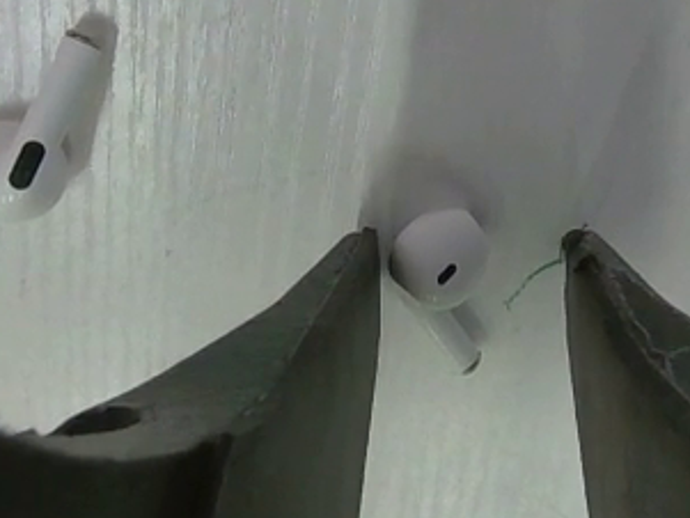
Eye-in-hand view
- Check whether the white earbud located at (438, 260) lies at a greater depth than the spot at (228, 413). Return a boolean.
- true
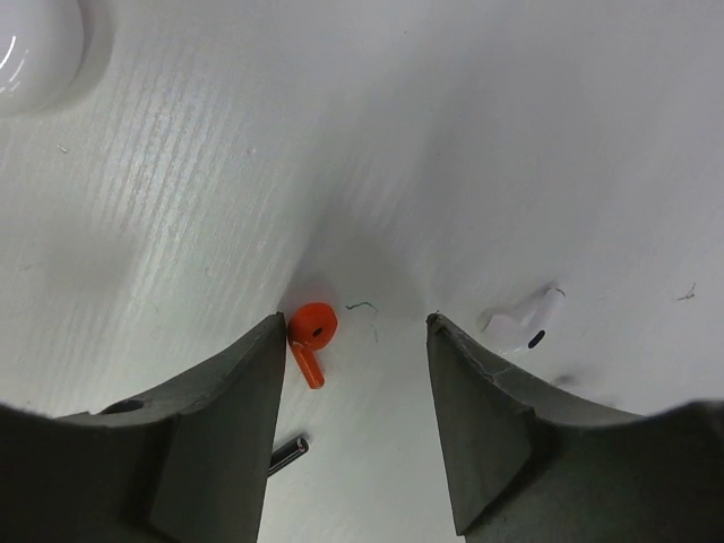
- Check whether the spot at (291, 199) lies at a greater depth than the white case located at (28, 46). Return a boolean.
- true
